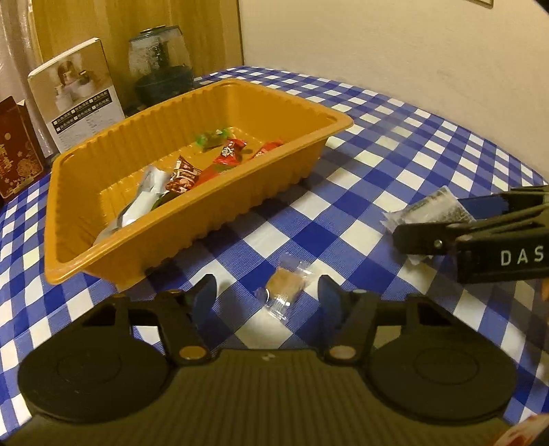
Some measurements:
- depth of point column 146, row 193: 22 centimeters
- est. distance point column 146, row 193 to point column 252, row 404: 22 centimeters
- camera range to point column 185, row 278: 19 centimeters
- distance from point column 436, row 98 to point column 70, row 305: 60 centimeters
